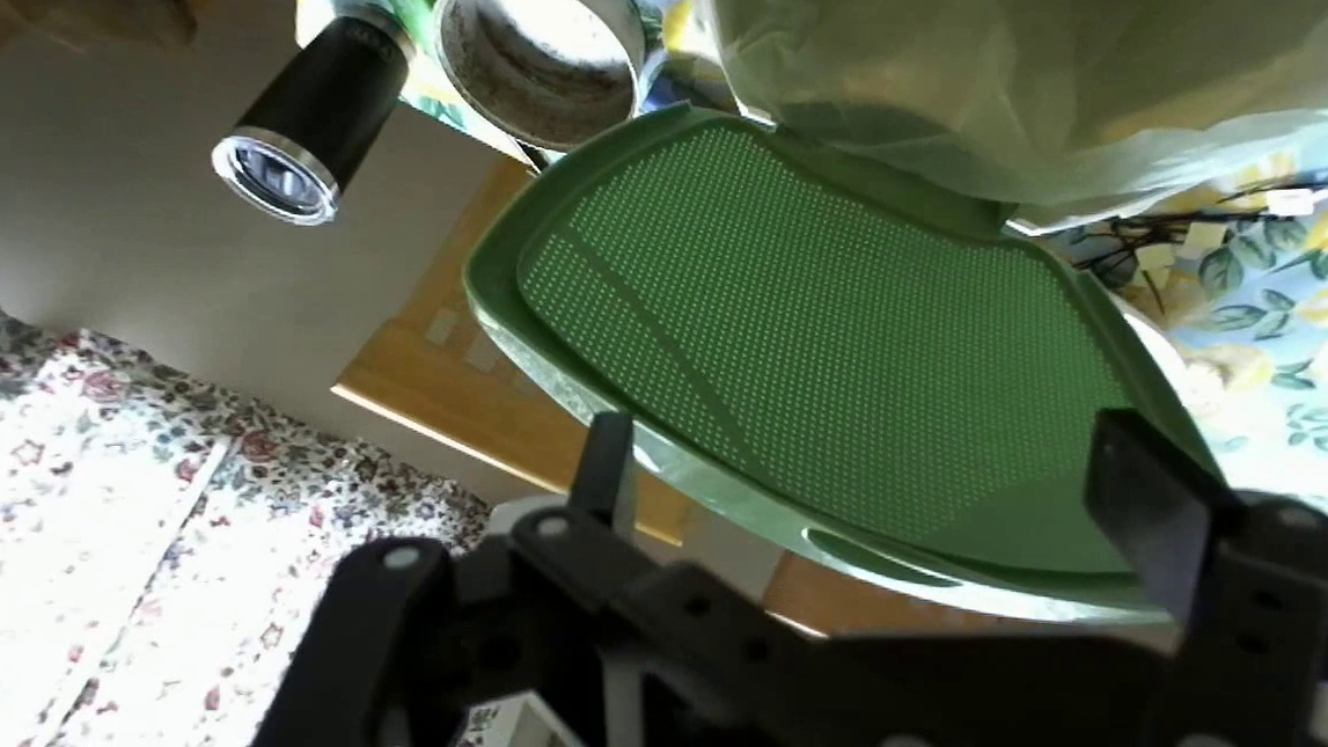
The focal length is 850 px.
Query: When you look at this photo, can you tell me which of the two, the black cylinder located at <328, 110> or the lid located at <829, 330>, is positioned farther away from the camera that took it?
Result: Farther: the black cylinder
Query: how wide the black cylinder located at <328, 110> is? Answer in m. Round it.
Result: Best guess: 0.09 metres.
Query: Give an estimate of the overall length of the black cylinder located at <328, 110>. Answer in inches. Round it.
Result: My estimate is 7 inches.
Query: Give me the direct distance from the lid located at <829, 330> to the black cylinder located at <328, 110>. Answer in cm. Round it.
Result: Approximately 49 centimetres.
